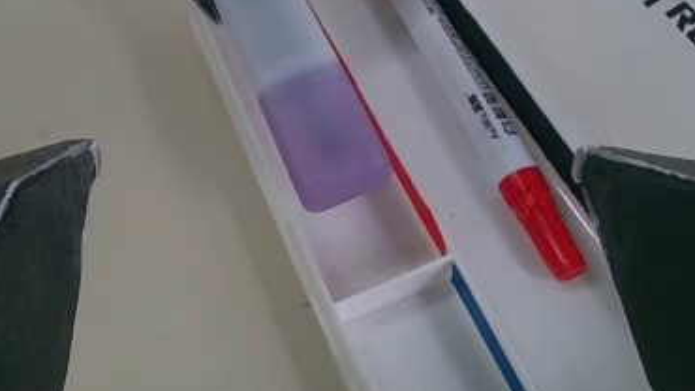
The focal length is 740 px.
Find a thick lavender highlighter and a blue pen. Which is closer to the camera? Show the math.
Thick lavender highlighter: at (288, 70), depth: about 21.0 cm
Blue pen: at (506, 369), depth: about 18.8 cm
Compare the depths: 18.8 < 21.0
Answer: blue pen
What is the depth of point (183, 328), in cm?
20.7
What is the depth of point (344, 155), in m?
0.200
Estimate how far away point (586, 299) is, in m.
0.201
